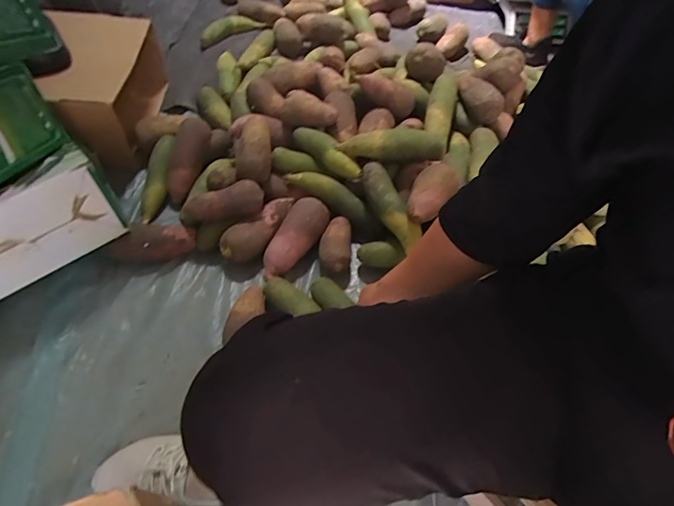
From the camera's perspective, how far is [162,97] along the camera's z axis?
1108 mm

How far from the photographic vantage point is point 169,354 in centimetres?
67.6

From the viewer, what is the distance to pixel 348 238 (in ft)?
2.588

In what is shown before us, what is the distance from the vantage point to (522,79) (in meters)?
1.006

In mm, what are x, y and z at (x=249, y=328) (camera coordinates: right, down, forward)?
(-58, 50, 270)

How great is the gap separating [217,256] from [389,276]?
0.386 metres

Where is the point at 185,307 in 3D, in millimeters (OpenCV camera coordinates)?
(-271, 97, 734)

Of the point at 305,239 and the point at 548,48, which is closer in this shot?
the point at 305,239

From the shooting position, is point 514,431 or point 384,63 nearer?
point 514,431

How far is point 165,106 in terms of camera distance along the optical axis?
1.104 metres

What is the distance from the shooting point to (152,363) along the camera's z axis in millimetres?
668

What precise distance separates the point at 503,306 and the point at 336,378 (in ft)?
0.450

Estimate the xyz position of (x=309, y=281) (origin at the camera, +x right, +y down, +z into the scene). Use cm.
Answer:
(-5.3, 5.4, 78.4)

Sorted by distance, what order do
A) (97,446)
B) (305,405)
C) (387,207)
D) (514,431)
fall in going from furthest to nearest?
(387,207), (97,446), (514,431), (305,405)

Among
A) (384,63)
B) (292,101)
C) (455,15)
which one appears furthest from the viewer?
(455,15)

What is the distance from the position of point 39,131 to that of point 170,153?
9.93 inches

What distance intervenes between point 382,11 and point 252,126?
89.4 cm

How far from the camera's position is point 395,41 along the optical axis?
4.526ft

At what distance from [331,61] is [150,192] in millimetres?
574

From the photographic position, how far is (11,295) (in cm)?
65.9

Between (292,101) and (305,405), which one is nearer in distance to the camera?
(305,405)

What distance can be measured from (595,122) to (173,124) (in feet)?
3.014

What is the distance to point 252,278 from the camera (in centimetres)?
78.8
